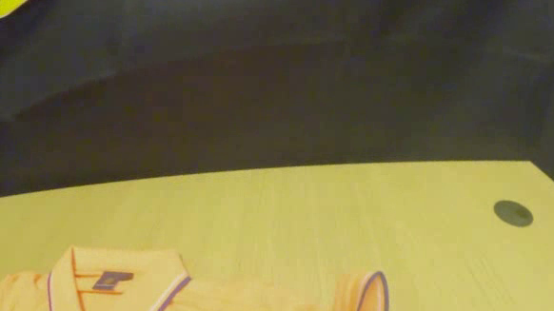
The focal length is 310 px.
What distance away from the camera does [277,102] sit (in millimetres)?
385

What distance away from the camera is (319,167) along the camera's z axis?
1.286 ft

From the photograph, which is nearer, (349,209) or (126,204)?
(349,209)

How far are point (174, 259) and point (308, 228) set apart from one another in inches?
5.27

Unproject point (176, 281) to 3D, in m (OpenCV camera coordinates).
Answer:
(-0.091, 0.113, 0.228)

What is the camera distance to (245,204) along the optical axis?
1.104 ft

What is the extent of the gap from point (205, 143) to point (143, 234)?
0.162 m

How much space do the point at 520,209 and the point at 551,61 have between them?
0.920 ft

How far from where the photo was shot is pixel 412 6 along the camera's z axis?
1.036 ft

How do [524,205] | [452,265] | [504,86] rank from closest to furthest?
[452,265]
[524,205]
[504,86]

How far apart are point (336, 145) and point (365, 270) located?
8.41 inches

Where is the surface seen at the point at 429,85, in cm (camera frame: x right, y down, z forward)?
(19.0, -11.3, 35.5)

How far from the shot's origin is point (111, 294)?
0.721 feet

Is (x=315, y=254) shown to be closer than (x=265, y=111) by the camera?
Yes

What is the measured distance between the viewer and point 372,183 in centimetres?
34.7

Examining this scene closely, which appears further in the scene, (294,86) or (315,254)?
(294,86)

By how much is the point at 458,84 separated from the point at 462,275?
0.934 feet

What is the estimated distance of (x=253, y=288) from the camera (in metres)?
0.226

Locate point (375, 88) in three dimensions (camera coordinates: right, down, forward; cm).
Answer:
(11.9, -10.0, 36.6)

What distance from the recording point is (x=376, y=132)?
39.0 centimetres

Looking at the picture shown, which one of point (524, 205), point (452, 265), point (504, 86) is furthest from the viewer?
point (504, 86)

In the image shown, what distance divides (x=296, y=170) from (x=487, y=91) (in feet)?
0.967

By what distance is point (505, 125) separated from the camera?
361 mm
